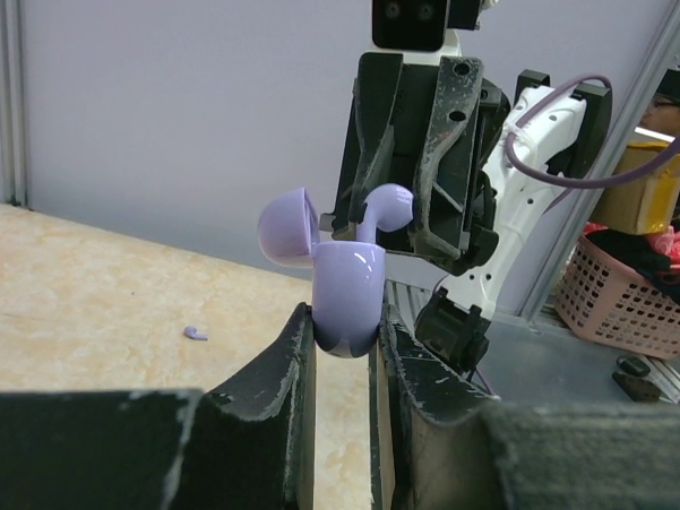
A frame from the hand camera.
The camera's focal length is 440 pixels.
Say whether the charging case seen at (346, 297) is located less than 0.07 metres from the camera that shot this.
No
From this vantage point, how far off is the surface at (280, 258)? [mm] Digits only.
127
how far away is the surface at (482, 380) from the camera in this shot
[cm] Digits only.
66.3
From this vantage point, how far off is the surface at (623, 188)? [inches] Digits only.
29.9
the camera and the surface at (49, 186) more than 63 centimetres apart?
Yes
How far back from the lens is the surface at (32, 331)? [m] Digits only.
0.529
